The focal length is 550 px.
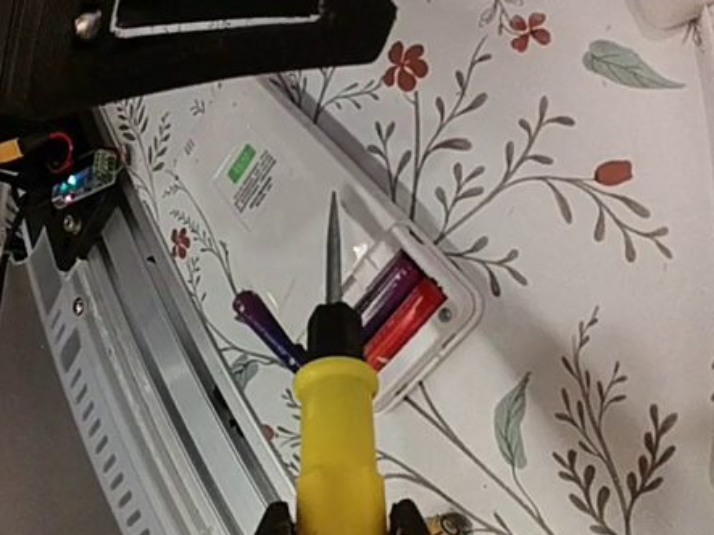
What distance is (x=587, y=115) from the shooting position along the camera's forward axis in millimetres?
149

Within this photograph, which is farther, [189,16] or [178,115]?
[178,115]

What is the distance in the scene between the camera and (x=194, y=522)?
222 millimetres

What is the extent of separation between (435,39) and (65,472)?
1.020 ft

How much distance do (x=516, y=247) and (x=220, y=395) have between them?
135mm

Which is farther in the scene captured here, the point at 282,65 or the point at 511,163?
the point at 511,163

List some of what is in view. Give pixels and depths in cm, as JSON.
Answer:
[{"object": "screwdriver", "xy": [337, 408], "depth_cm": 10.6}]

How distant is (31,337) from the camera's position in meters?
0.32

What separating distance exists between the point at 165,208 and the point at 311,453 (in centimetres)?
18.5

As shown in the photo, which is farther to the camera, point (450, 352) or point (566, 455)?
point (450, 352)

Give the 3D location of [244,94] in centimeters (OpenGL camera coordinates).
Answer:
(-4.4, 6.8, -20.7)

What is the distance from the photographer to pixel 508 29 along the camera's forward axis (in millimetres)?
164

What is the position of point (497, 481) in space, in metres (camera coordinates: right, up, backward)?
(0.043, -0.065, -0.155)

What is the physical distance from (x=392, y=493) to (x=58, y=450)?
9.14 inches

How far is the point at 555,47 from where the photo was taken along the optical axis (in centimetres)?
15.5

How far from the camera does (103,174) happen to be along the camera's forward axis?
0.852 feet

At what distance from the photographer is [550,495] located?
0.15m

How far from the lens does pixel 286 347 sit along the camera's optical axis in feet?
0.63
